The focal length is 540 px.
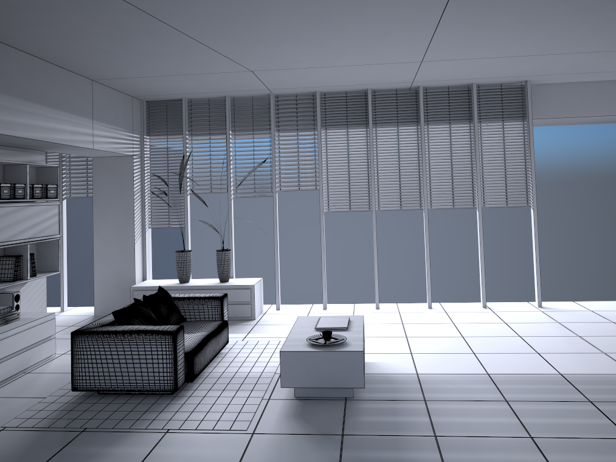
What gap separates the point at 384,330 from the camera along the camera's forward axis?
20.8 feet

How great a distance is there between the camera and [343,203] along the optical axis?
24.9 ft

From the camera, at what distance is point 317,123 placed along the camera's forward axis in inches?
292

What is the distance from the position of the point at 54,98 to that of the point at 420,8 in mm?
3855

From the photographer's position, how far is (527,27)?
471cm

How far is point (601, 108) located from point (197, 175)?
5797 millimetres

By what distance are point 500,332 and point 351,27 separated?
3732mm

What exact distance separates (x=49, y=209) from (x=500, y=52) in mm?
5248

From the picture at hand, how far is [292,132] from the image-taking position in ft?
26.7

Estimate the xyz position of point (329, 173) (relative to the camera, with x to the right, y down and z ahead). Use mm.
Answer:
(311, -818, 7575)

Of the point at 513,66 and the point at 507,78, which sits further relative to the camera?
the point at 507,78

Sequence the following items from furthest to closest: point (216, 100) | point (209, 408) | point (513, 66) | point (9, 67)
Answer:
point (216, 100)
point (513, 66)
point (9, 67)
point (209, 408)

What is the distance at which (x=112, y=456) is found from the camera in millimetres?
3530

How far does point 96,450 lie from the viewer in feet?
11.9

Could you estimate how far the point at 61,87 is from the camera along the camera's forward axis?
5.64 metres

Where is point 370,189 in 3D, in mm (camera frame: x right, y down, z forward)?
(883, -589, 7531)

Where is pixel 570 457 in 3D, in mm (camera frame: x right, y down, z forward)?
(1549, 1324, 3325)

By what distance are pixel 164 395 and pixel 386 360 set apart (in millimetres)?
2041

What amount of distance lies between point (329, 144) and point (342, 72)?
144 centimetres

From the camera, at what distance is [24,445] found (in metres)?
3.73

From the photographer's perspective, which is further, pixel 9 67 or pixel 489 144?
pixel 489 144

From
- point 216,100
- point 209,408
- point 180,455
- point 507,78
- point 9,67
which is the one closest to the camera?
point 180,455

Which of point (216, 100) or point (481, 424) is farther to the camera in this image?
point (216, 100)
